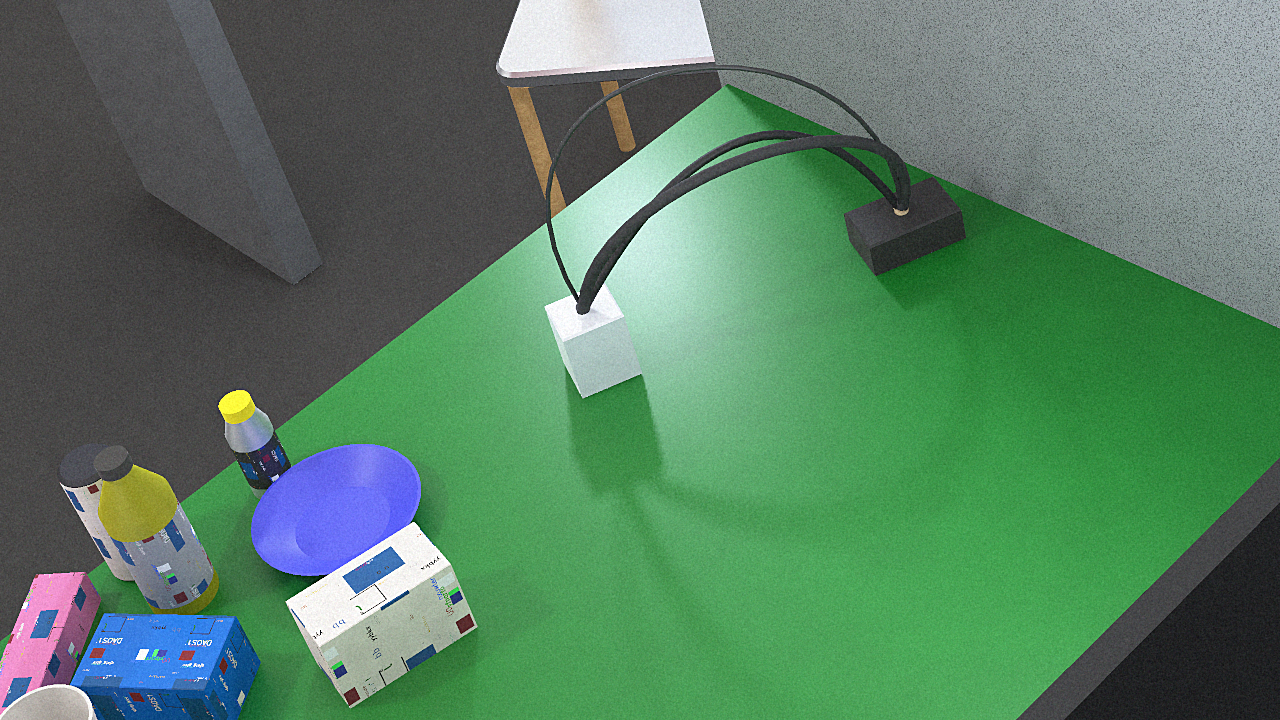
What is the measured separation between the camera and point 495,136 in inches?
158.96

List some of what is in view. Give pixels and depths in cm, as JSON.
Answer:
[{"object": "bottle", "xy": [253, 441], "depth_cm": 203.9}, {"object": "plate", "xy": [334, 508], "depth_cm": 205.5}]

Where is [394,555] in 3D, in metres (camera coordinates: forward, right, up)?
(1.880, -0.205, -0.163)

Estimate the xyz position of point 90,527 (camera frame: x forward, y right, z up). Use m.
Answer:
(2.003, -0.488, -0.149)

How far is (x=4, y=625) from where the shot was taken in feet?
11.184

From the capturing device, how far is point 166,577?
6.452ft

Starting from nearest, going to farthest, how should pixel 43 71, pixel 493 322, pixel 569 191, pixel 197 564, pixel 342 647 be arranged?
1. pixel 342 647
2. pixel 197 564
3. pixel 493 322
4. pixel 569 191
5. pixel 43 71

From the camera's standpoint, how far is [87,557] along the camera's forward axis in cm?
347.7

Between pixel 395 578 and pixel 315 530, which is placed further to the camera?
pixel 315 530

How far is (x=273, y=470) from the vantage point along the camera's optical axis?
2067 mm

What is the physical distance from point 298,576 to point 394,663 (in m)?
0.172

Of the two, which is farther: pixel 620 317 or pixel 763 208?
pixel 763 208

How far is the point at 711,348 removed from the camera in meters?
2.101

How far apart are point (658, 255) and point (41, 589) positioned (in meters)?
0.665

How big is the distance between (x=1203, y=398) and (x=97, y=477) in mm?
955

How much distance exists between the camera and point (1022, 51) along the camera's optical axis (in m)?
1.984

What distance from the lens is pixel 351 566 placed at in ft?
6.176

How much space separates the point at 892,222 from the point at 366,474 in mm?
543
